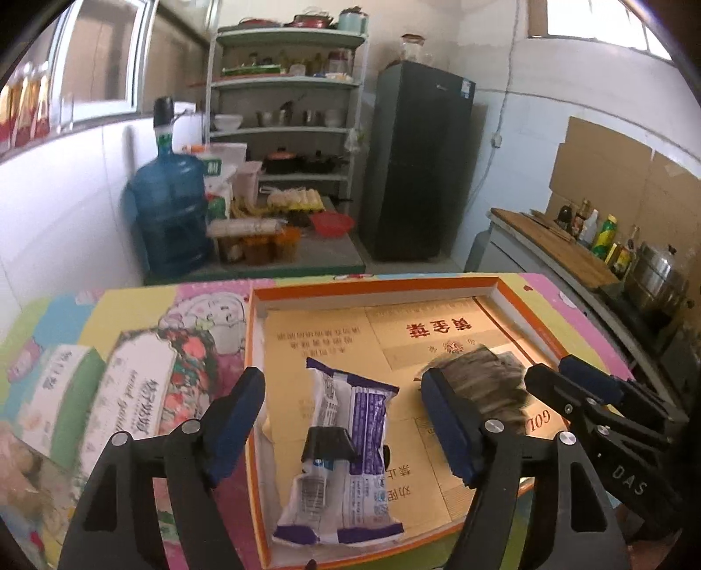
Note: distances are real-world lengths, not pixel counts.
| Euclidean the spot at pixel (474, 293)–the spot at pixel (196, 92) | 1979mm |
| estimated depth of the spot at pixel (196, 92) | 1183mm |
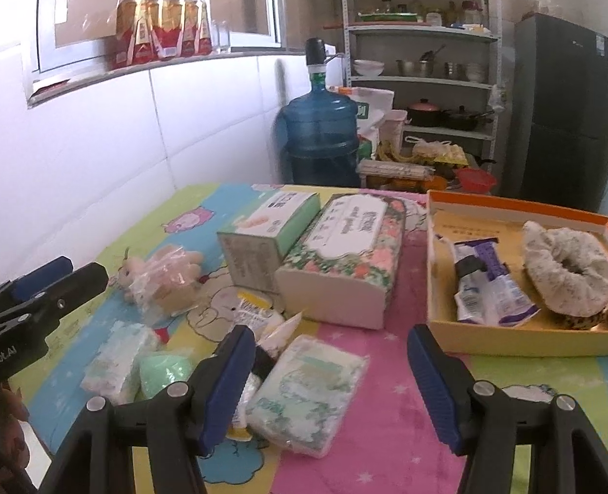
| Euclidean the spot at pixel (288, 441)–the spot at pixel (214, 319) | 143mm |
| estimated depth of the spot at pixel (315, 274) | 215mm |
